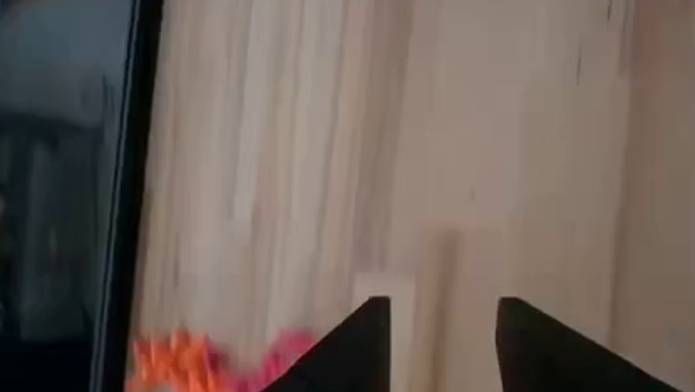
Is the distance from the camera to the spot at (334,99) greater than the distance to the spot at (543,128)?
yes

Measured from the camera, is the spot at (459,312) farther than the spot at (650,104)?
yes

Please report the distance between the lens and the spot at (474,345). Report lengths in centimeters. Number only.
23.4

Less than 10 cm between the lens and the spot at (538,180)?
no

